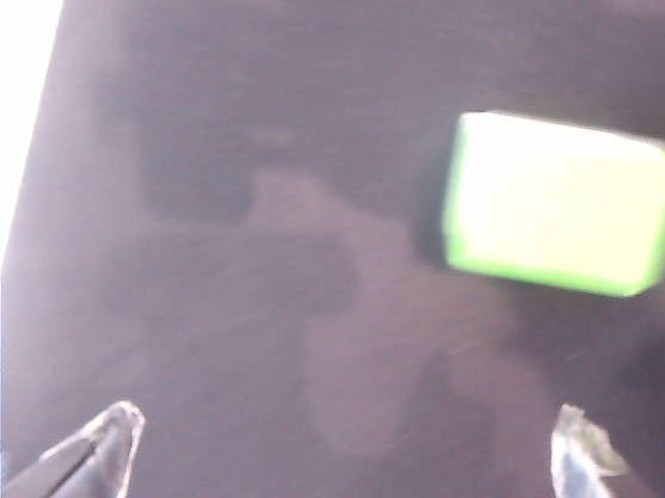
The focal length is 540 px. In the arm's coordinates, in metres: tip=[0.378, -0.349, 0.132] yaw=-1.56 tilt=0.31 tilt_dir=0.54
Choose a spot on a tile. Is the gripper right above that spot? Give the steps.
Tile: pixel (561, 203)
Going straight down, the gripper lands at: (405, 269)
Gap right in the picture: about 0.040 m
Gap up in the picture: about 0.034 m
Picture right, in the arm's axes = (cos(yaw), sin(yaw)) = (cos(-1.56), sin(-1.56)) = (0.011, -1.000)
Picture up, in the arm's axes = (-sin(yaw), cos(yaw)) = (1.000, 0.011)
Move = gap right * picture right + gap up * picture up = 0.040 * (0.011, -1.000) + 0.034 * (1.000, 0.011) = (0.034, -0.040) m
Target = tip + move = (0.378, -0.349) + (0.034, -0.040) = (0.412, -0.389) m
Length of the move = sqrt(0.034^2 + (-0.040)^2) = 0.052 m
Lined up (within 0.02 m)? 0.052 >= 0.02, so no
